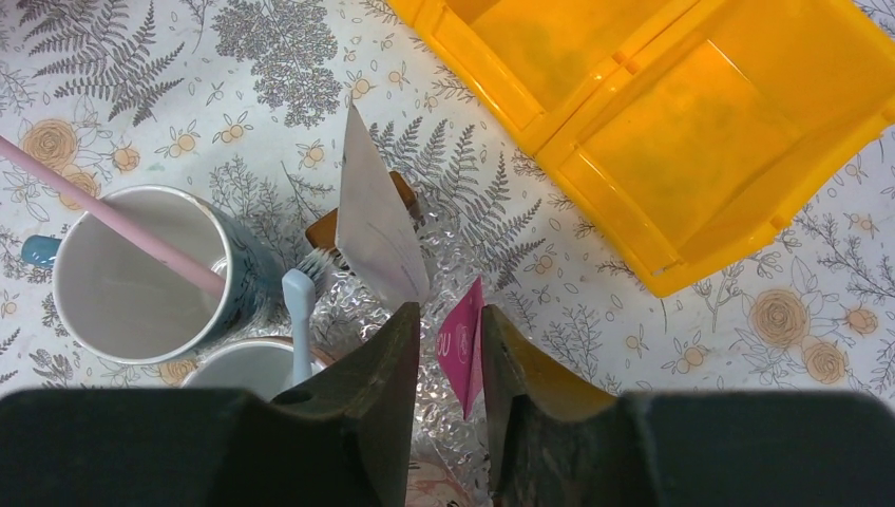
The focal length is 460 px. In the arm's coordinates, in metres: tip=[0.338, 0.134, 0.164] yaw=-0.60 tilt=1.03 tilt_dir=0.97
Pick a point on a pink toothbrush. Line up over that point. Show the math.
Pink toothbrush: at (147, 242)
Spot straight below the gripper: (452, 322)
Gap right in the picture ≈ -0.151 m
Gap up in the picture ≈ 0.038 m
Picture right, in the arm's axes = (cos(yaw), sin(yaw)) = (cos(-0.60), sin(-0.60)) = (0.825, -0.565)
Picture up, in the arm's axes = (-sin(yaw), cos(yaw)) = (0.565, 0.825)
Move = gap right × picture right + gap up × picture up = -0.151 × (0.825, -0.565) + 0.038 × (0.565, 0.825) = (-0.103, 0.117) m
Target = tip + move = (0.338, 0.134) + (-0.103, 0.117) = (0.235, 0.251) m
Length of the move = √((-0.103)² + 0.117²) = 0.156 m
Already lined up (within 0.02 m)? 0.156 ≥ 0.02, so no
